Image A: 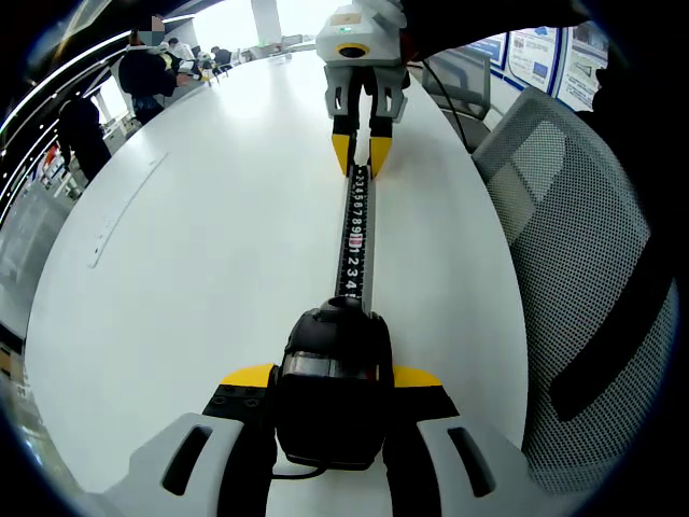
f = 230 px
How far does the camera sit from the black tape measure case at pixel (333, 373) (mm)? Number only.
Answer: 69
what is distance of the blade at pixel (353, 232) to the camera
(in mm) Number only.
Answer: 202
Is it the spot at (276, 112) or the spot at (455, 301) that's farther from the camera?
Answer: spot at (276, 112)
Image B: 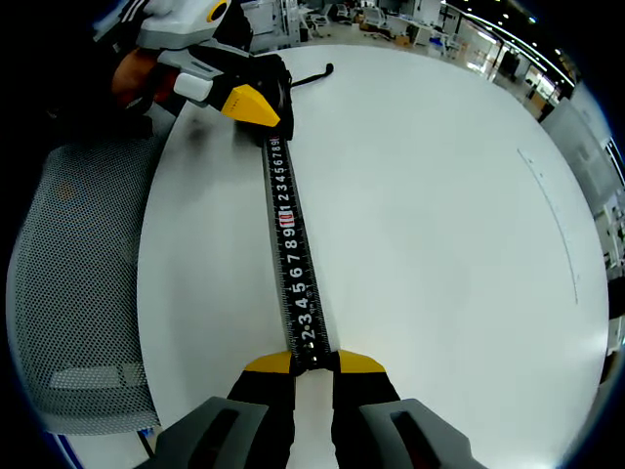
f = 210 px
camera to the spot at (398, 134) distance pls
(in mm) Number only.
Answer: 189
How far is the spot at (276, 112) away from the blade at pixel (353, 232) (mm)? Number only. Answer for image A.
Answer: 372
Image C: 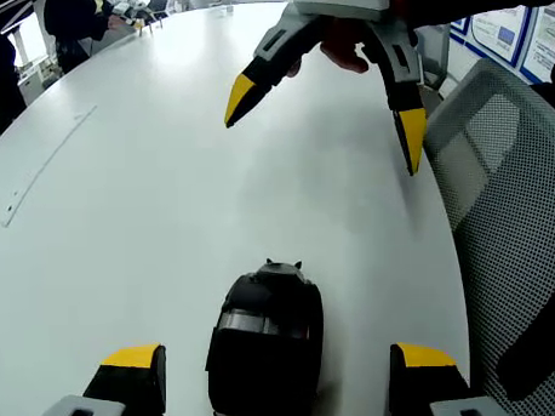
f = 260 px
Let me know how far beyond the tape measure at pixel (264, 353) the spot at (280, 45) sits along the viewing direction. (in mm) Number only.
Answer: 111
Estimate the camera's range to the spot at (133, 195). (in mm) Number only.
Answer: 249
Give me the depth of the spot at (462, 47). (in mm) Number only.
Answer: 1417
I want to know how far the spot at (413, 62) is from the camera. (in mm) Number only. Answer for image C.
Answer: 151
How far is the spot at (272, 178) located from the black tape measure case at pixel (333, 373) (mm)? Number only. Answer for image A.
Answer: 253
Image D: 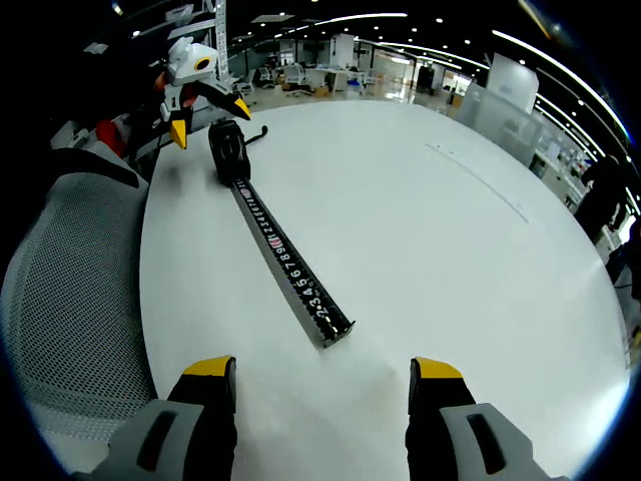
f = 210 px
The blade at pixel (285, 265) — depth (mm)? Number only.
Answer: 177
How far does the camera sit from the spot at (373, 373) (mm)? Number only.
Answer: 135
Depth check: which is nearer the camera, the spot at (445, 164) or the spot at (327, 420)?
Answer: spot at (327, 420)
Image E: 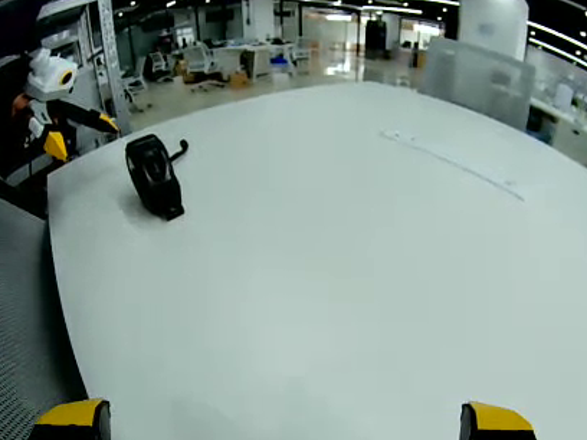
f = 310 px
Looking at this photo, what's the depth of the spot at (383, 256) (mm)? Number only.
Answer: 278
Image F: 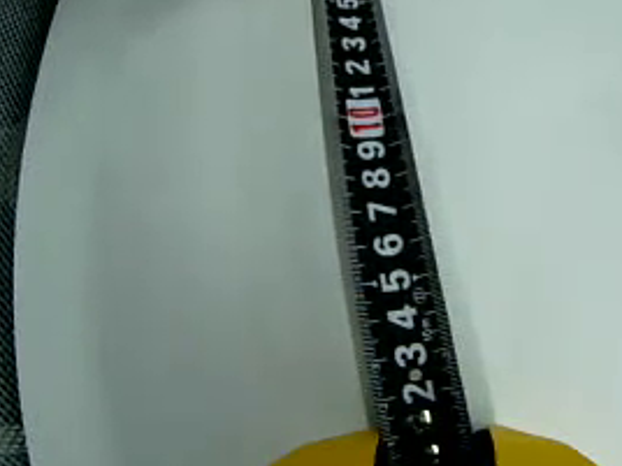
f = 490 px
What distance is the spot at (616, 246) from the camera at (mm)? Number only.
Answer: 127
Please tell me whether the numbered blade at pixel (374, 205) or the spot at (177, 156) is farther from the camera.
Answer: spot at (177, 156)
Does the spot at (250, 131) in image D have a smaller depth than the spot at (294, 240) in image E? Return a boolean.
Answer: False
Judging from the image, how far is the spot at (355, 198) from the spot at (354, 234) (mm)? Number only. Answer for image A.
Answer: 45
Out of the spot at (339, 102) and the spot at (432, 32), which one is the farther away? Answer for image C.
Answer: spot at (432, 32)
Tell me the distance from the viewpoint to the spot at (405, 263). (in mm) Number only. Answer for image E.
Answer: 270
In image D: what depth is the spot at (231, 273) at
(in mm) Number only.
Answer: 181
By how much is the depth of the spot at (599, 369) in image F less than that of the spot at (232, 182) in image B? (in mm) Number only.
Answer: 53
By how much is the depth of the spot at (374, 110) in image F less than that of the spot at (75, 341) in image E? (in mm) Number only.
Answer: 56
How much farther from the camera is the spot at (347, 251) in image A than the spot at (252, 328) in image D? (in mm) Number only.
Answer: 41
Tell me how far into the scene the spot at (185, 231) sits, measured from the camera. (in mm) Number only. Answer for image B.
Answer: 159
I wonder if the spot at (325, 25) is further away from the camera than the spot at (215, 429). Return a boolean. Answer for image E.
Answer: True
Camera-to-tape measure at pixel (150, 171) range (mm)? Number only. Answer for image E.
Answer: 322
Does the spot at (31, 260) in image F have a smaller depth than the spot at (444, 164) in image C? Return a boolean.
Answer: True
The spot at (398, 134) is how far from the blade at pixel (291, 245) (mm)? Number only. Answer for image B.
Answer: 175
